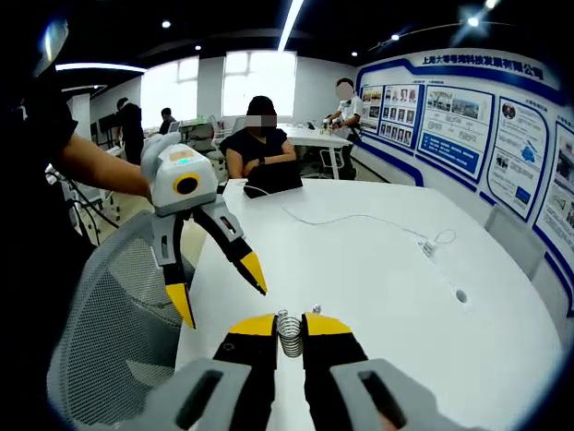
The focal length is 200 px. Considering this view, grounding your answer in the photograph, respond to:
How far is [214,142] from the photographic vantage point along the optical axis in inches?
110.42

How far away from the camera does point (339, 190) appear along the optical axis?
0.76 metres

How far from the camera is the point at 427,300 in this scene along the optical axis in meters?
0.30

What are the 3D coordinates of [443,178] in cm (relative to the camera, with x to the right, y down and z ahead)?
(197.9, -49.6, 185.2)

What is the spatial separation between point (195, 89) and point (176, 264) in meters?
5.00

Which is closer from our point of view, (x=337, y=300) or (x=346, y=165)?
(x=337, y=300)

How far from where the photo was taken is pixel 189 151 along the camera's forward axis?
0.576 feet

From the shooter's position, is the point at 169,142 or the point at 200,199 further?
the point at 200,199

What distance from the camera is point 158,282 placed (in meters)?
0.28

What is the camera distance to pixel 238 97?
381.7cm

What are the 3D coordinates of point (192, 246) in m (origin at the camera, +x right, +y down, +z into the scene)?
(-0.858, 0.277, 1.600)

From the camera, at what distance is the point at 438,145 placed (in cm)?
183.9

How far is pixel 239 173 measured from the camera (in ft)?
3.54

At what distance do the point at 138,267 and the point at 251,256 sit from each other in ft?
0.72

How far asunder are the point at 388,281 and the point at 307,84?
4699 mm

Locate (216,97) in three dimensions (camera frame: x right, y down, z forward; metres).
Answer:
(-1.659, -2.781, 3.740)

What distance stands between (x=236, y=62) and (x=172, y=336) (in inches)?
195.46

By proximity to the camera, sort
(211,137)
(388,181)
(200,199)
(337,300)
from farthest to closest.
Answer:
(211,137), (388,181), (337,300), (200,199)

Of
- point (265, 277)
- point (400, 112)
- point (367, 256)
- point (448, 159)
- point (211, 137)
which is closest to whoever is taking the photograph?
point (265, 277)

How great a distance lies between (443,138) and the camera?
1732 millimetres

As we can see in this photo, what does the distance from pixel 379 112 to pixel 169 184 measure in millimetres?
4008

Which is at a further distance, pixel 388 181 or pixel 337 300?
pixel 388 181

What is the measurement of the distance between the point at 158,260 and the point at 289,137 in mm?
2079
